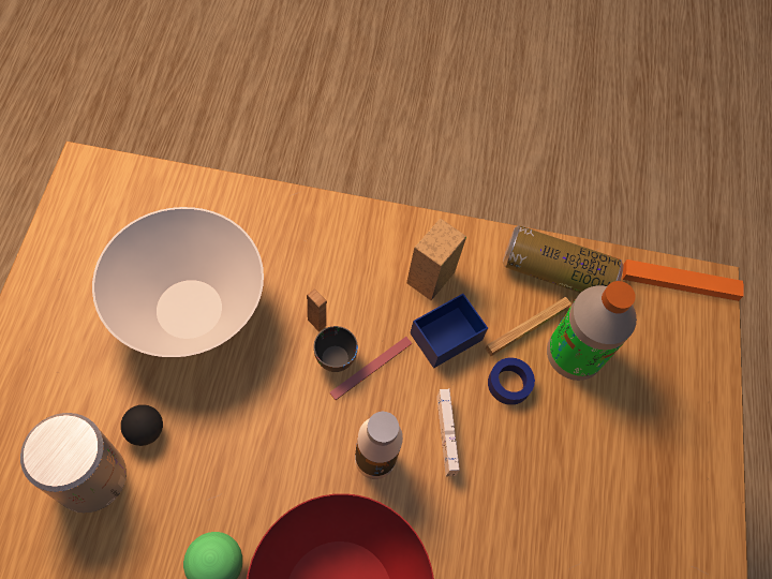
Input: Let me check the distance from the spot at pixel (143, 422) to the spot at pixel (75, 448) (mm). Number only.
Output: 92
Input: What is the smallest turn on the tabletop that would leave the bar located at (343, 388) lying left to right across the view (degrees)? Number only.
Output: 39
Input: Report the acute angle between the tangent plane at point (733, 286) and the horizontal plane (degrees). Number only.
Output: 0
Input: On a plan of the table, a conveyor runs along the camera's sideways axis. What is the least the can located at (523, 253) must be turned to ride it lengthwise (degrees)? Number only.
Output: 19
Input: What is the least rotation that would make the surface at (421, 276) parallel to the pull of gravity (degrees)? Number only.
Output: 0
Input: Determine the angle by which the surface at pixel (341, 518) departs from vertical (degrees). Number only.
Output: 30
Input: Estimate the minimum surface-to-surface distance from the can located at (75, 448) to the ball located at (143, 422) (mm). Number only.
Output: 13
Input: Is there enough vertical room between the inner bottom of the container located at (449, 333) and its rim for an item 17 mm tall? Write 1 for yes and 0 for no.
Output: 1
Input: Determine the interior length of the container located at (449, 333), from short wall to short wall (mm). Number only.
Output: 66
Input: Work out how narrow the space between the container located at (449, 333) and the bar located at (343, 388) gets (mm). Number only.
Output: 5
